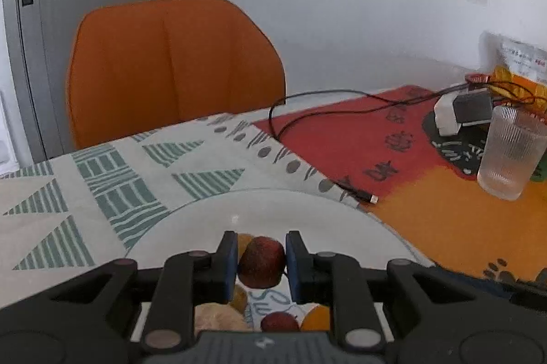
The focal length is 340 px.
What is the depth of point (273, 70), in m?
0.736
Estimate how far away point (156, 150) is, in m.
0.401
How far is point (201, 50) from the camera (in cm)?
70.5
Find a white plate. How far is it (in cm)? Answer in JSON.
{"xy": [329, 225], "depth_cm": 26.4}
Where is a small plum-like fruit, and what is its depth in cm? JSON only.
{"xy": [262, 260], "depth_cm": 12.5}
